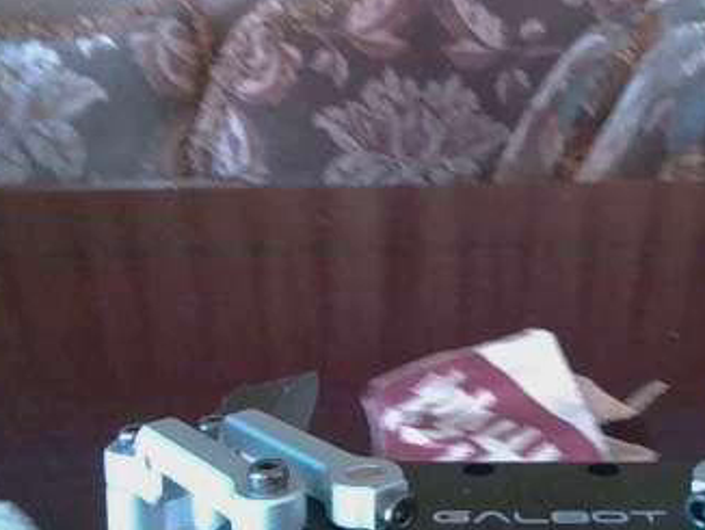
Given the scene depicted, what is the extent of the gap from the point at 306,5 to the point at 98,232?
97.8 centimetres

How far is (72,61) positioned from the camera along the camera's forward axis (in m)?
1.413

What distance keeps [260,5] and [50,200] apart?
0.986 meters

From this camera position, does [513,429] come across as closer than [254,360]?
Yes

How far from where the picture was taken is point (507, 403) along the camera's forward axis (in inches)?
11.06

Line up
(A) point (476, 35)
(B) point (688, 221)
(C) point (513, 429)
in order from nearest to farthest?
(C) point (513, 429), (B) point (688, 221), (A) point (476, 35)

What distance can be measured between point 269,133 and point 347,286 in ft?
3.281

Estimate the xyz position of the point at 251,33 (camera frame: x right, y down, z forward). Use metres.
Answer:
(-0.156, -0.367, 1.350)

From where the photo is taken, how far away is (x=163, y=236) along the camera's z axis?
1.448 ft

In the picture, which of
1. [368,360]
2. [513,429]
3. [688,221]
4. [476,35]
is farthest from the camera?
[476,35]

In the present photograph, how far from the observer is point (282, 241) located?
1.426 feet

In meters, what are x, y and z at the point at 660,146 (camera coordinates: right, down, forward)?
(0.313, -0.120, 0.822)

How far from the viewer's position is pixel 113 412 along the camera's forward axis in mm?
333

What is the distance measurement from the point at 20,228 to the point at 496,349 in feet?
0.874

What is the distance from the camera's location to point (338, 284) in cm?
39.8

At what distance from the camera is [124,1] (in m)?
1.504

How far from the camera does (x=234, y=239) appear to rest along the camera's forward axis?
0.436m

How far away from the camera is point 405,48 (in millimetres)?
1326

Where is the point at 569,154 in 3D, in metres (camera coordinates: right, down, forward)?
(0.271, -0.138, 1.028)

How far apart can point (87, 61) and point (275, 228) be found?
42.68 inches

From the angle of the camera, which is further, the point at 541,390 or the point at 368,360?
the point at 368,360

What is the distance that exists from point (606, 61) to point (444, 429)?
872 millimetres

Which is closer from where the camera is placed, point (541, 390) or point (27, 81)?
point (541, 390)
